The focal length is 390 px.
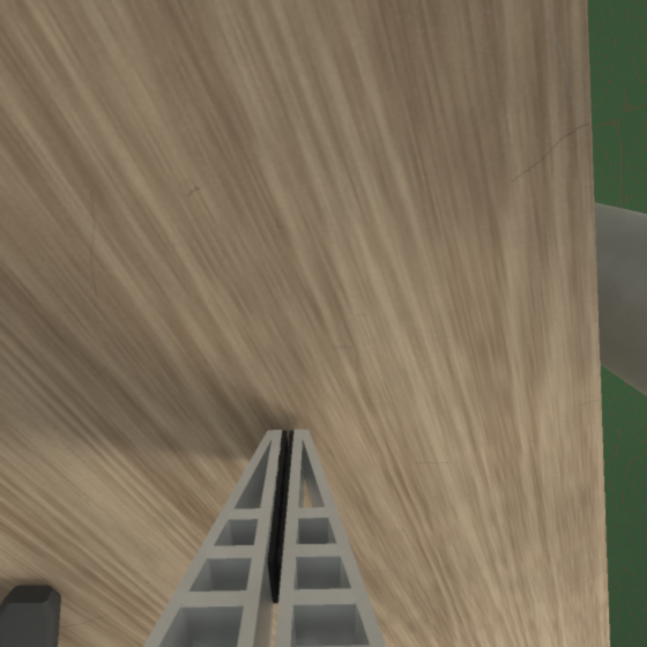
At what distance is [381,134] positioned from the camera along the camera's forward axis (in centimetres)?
8.3

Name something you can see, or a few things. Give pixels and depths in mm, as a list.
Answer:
- plug [30, 617]: 122 mm

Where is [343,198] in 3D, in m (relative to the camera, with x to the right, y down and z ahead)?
(0.005, -0.028, 0.088)

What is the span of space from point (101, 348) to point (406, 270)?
0.254ft

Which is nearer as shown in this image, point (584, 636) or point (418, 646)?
point (418, 646)

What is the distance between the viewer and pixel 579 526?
0.546ft

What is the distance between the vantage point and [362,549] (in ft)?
0.486

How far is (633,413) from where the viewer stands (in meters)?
1.567

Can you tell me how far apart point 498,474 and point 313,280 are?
0.104 m

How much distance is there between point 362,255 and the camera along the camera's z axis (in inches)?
3.74

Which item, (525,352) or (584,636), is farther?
(584,636)

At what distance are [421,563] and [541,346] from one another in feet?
0.338

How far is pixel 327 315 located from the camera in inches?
3.97

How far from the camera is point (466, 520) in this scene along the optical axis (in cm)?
15.1

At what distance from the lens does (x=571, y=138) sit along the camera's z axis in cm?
9.1

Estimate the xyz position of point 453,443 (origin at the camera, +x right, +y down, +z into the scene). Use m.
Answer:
(0.043, 0.040, 0.130)

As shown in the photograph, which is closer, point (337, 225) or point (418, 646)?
point (337, 225)

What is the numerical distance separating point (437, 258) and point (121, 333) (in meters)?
0.080
